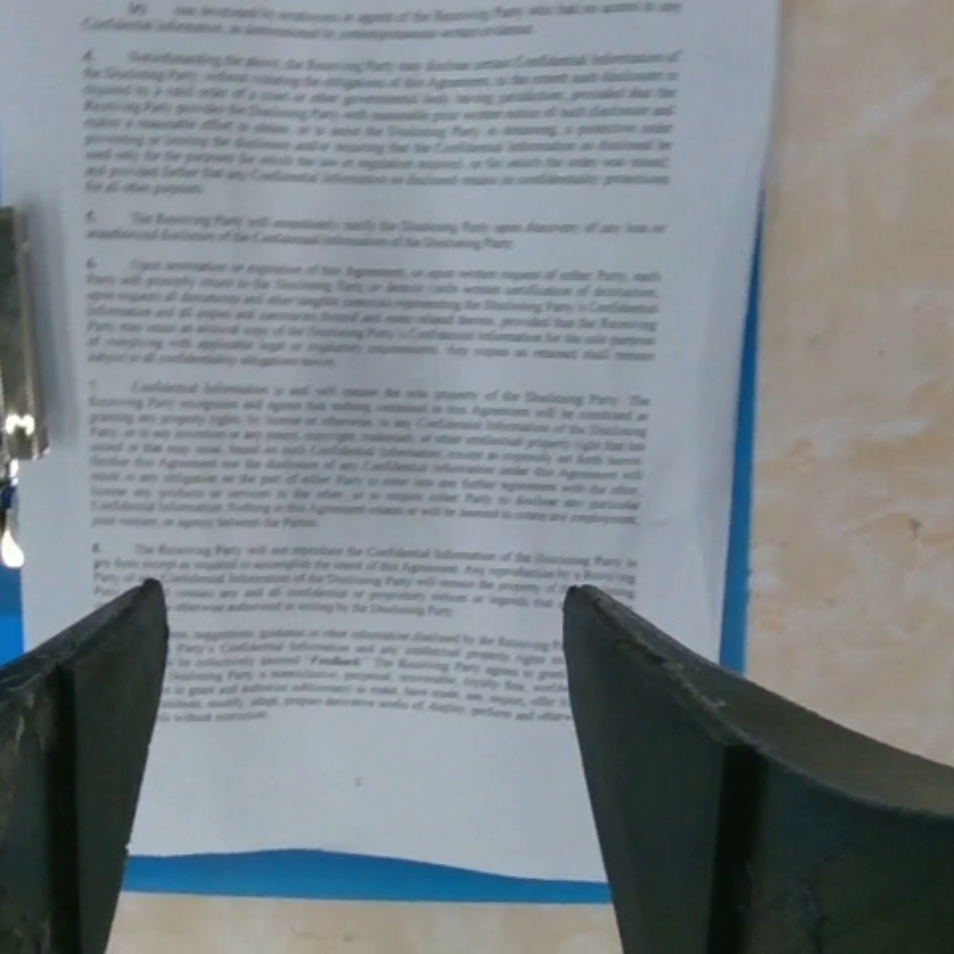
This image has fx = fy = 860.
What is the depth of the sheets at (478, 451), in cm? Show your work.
Physical span ≈ 20.6 cm
Edges: (50, 451), (734, 451)
Span in pixels = 734 - 50 = 684 px
Depth = focal length × physical span / span in pixels = 860 × 20.6 / 684 = 25.9 cm
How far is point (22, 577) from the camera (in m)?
0.270
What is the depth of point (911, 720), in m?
0.264
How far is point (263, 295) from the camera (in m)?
0.253
